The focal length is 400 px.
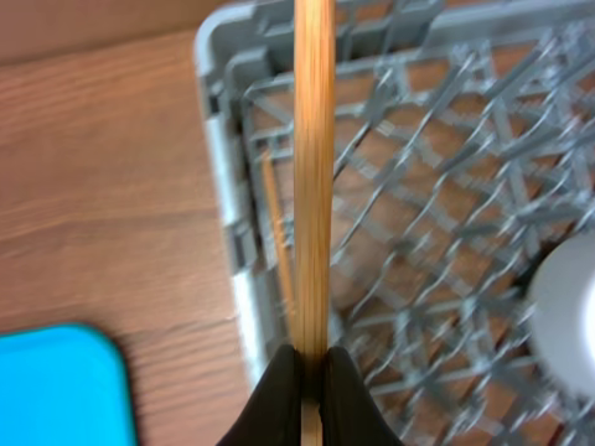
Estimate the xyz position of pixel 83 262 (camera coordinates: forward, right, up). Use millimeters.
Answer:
(347, -182, -33)

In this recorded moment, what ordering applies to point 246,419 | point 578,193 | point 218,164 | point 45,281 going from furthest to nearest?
point 45,281
point 578,193
point 218,164
point 246,419

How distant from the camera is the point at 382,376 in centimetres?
31.4

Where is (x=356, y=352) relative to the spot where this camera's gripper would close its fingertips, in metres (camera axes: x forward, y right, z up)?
(0.222, 0.044, -0.068)

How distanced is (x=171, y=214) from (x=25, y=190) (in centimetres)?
13.3

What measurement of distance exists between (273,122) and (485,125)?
0.179 metres

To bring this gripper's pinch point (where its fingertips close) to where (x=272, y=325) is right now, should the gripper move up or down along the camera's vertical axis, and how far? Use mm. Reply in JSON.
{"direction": "down", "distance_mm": 36}

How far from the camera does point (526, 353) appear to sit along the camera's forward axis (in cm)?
30.5

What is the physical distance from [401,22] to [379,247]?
0.170 meters

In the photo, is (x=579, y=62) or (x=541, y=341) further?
(x=579, y=62)

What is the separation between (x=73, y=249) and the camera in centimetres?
34.8

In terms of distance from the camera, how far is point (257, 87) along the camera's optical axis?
33.5cm

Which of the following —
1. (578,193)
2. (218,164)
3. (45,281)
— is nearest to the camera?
(218,164)

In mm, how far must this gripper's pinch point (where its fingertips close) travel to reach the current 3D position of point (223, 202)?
161

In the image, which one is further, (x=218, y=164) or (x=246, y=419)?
(x=218, y=164)

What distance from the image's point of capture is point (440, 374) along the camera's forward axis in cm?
30.8

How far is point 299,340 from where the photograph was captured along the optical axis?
8.6 cm

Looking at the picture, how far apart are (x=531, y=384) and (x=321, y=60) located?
1.053 feet

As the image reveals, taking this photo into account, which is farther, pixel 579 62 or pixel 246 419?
pixel 579 62

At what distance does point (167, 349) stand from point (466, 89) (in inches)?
13.02

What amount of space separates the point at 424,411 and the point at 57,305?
31.3 cm

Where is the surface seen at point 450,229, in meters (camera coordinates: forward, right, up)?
(0.327, 0.126, -0.006)

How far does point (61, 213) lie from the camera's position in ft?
1.156

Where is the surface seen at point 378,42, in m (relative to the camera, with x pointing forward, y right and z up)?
(0.312, 0.064, 0.142)

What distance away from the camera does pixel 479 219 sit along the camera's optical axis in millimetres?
326

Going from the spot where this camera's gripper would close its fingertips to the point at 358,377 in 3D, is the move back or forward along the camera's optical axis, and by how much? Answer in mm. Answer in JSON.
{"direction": "back", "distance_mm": 19}

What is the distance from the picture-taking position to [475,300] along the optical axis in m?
0.311
